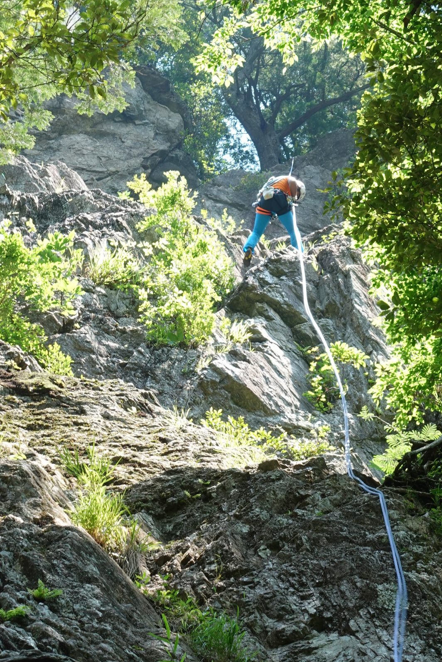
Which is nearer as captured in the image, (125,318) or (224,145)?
(125,318)

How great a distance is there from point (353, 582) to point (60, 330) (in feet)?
21.6

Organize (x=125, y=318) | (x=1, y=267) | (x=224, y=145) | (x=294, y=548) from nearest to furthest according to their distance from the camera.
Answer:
(x=294, y=548), (x=1, y=267), (x=125, y=318), (x=224, y=145)

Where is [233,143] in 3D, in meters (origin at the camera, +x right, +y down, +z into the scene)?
(0.59, -8.77, 33.96)

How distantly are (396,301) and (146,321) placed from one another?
5047 millimetres

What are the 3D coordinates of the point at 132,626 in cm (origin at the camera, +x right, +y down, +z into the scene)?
(-40, 135, 332)

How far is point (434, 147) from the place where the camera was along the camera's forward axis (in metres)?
5.20

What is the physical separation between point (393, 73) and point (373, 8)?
330 cm

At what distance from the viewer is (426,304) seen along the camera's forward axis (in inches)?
237

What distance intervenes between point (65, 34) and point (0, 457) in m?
2.83

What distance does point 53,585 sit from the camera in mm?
3280

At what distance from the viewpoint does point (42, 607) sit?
3.05m

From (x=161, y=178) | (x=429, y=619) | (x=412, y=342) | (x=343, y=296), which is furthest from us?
(x=161, y=178)

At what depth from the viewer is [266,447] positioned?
7.79m

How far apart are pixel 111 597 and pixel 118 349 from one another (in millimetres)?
6692

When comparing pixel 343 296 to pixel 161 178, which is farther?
pixel 161 178

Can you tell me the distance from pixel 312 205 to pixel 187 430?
2173 cm

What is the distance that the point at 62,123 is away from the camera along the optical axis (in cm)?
2772

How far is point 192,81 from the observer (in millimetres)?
33141

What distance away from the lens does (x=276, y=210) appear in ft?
46.7

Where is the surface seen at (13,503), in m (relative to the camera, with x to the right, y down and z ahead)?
(-1.11, 0.92, 3.90)

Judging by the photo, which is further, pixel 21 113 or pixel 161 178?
pixel 161 178

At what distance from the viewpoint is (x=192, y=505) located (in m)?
5.20
